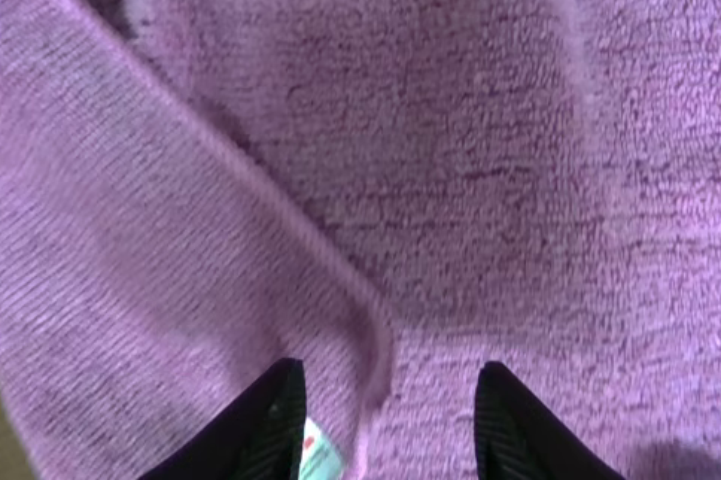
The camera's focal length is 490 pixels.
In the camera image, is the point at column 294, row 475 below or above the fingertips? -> Below
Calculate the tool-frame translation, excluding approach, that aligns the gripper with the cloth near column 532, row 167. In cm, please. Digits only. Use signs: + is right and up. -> (3.6, 3.0)
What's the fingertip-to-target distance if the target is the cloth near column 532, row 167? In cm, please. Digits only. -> 6.2
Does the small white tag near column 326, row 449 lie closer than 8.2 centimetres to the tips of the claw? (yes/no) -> Yes
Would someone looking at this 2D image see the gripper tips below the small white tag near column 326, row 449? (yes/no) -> No
